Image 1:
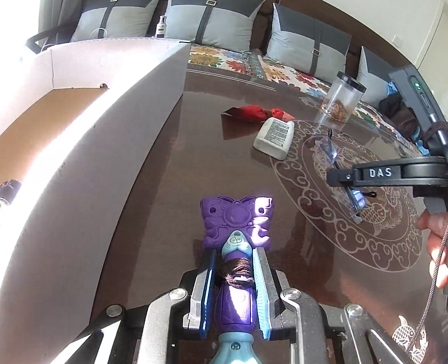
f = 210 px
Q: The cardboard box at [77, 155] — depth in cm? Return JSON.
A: {"value_cm": 8.6}
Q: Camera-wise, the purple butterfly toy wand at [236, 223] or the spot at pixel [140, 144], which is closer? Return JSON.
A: {"value": "purple butterfly toy wand at [236, 223]"}
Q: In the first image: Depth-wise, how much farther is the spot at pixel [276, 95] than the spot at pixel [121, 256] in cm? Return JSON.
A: {"value_cm": 31.4}
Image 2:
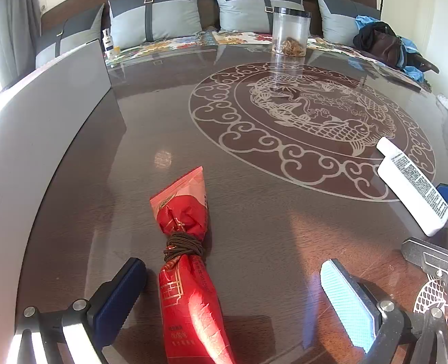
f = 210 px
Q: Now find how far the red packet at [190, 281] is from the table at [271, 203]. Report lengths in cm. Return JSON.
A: {"value_cm": 7.8}
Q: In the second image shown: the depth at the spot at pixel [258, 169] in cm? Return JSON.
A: {"value_cm": 16.1}
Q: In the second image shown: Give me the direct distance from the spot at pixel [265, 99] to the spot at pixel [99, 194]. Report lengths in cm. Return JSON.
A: {"value_cm": 20.8}
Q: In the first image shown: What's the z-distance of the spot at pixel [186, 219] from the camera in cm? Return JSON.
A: {"value_cm": 18.6}
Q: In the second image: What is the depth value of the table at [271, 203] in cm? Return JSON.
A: {"value_cm": 14.0}
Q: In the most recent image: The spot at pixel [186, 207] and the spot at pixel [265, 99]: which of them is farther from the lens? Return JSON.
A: {"value": "spot at pixel [265, 99]"}
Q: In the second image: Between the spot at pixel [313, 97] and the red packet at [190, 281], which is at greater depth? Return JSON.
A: {"value": "spot at pixel [313, 97]"}
